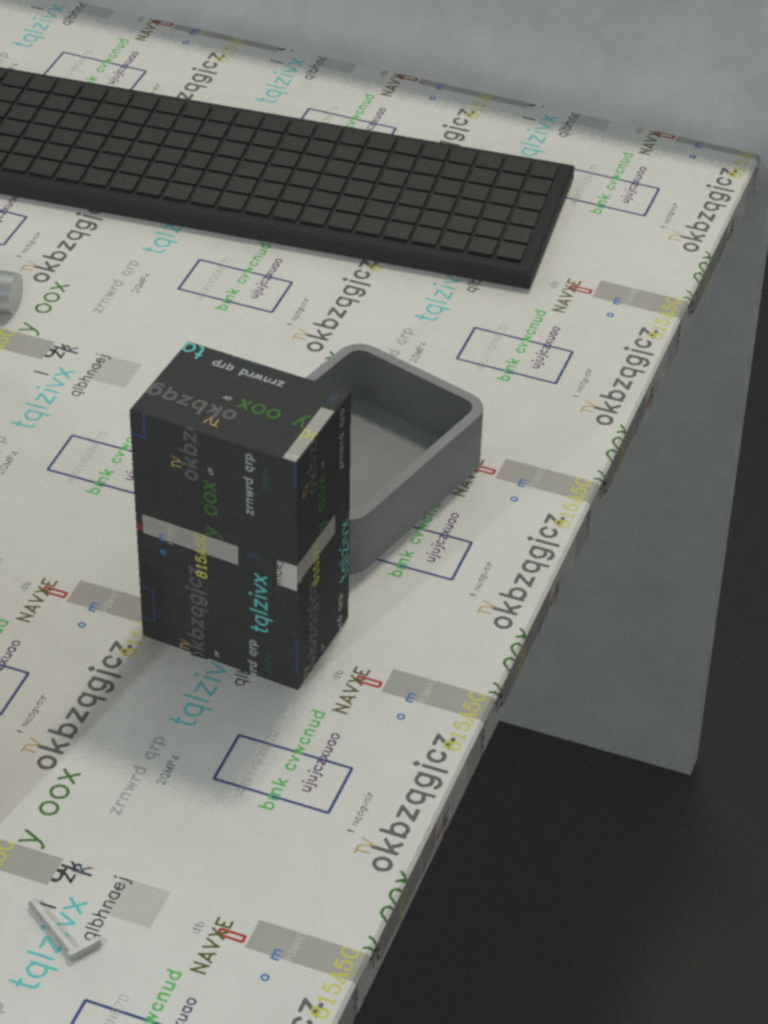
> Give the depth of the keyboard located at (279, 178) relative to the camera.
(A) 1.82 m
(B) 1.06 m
(A) 1.82 m
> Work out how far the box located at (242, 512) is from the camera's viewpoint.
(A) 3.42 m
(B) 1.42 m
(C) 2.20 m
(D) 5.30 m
(B) 1.42 m
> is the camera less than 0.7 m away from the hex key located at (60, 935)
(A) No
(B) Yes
(A) No
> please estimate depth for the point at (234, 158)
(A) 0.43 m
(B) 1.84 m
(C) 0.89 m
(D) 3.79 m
(B) 1.84 m
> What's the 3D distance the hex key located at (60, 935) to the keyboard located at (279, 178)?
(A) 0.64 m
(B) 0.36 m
(A) 0.64 m
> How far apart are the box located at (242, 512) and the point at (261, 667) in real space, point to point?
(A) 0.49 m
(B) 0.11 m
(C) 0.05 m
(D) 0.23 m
(B) 0.11 m
